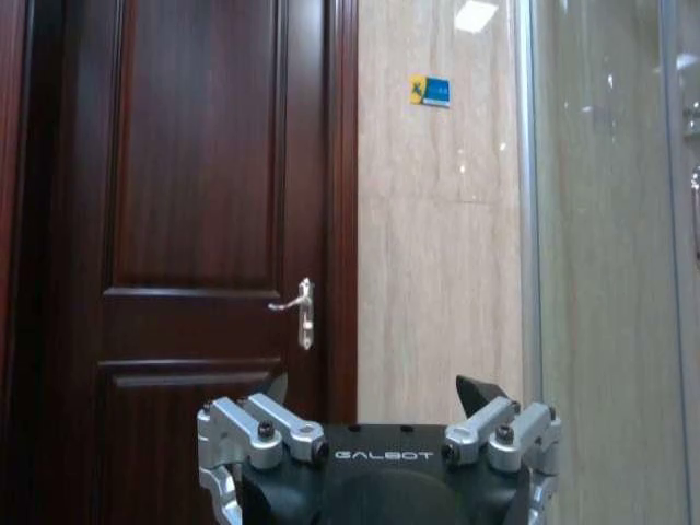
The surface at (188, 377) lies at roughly 887 millimeters from the camera.
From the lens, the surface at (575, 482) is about 848 millimeters away.
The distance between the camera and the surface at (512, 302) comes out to 997 millimeters.
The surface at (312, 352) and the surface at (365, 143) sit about 440 millimeters from each other.
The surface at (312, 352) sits 964 millimeters from the camera.
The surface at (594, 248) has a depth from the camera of 831 millimeters.
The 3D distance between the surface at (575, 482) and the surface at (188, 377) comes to 951 millimeters.
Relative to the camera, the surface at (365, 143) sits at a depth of 944 millimeters.
